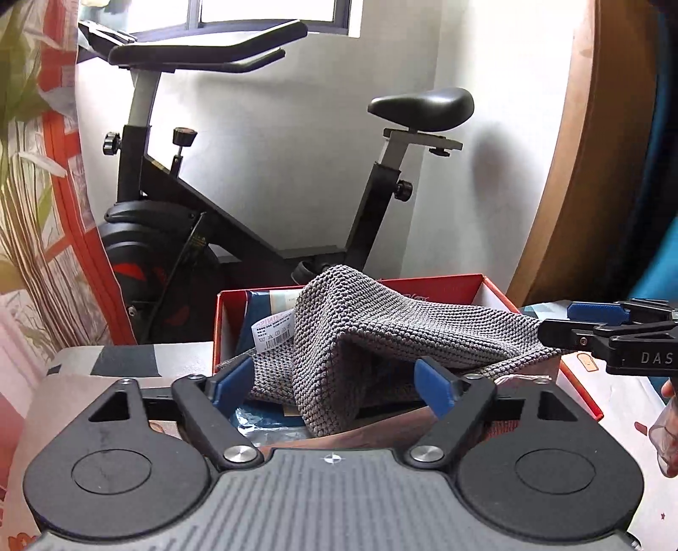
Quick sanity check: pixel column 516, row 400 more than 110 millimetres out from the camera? No
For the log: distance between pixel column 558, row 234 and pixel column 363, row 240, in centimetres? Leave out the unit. 47.0
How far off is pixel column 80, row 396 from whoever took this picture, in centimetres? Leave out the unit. 28.8
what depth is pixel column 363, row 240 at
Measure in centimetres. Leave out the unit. 80.0
